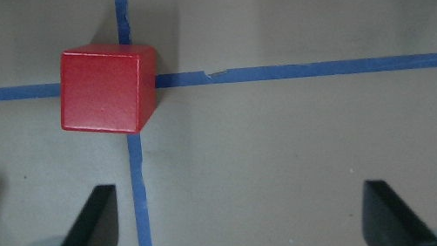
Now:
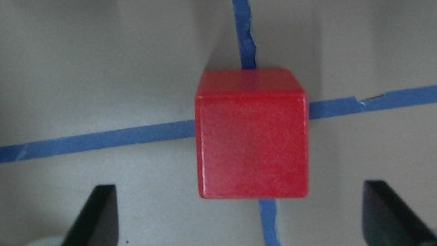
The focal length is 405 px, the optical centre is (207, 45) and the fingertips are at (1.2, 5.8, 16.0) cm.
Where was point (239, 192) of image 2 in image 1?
[87, 125]
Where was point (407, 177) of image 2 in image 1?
[241, 137]
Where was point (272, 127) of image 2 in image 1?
[113, 78]
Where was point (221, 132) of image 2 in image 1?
[77, 80]
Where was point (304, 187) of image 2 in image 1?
[134, 124]
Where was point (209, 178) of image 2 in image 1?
[66, 114]
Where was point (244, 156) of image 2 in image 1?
[91, 98]
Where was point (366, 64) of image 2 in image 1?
[212, 46]
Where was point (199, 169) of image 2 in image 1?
[61, 108]
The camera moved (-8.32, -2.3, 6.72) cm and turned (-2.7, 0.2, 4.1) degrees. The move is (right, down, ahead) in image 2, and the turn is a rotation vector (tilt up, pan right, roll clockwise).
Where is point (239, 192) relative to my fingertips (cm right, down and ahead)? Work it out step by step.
Match in image 1: (87, 125)
Lens distortion: small
Without the rotation = (87, 125) rotated by (2.7, -0.2, -4.1) degrees = (92, 114)
Shift in x = 92 - 239 = -147 px
Pixels from centre = 92 - 207 = -115 px
Depth = (focal length · move right - pixels from centre · move ahead) / shift = (405 · (-8.32) - (-115) · 6.72) / (-147) = (-3369.6 - (-772.8)) / (-147) = -2596.8 / (-147) = 17.7 cm
Right of the camera = (x - centre x) · depth / focal length = (239 - 207) · 17.7 / 405 = 1.4 cm
Down from the camera = (y - centre y) · depth / focal length = (192 - 45) · 17.7 / 405 = 6.4 cm
From the fingertips = (right, down, depth) - fingertips = (1.4, 6.4, 17.7) - (1.2, 5.8, 16.0) = (0.2, 0.6, 1.7) cm
Between the fingers? no
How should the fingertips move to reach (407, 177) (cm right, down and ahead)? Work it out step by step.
Match in image 1: (241, 137)
Lens distortion: small
Without the rotation = (241, 137) rotated by (2.7, -0.2, -4.1) degrees = (245, 115)
Shift in x = 245 - 407 = -162 px
Pixels from centre = 245 - 207 = 38 px
Depth = (focal length · move right - pixels from centre · move ahead) / shift = (405 · (-8.32) - 38 · 6.72) / (-162) = (-3369.6 - 255.36) / (-162) = -3624.96 / (-162) = 22.4 cm
Right of the camera = (x - centre x) · depth / focal length = (407 - 207) · 22.4 / 405 = 11.1 cm
Down from the camera = (y - centre y) · depth / focal length = (177 - 45) · 22.4 / 405 = 7.3 cm
From the fingertips = (right, down, depth) - fingertips = (11.1, 7.3, 22.4) - (1.2, 5.8, 16.0) = (9.9, 1.5, 6.4) cm
Between the fingers? no
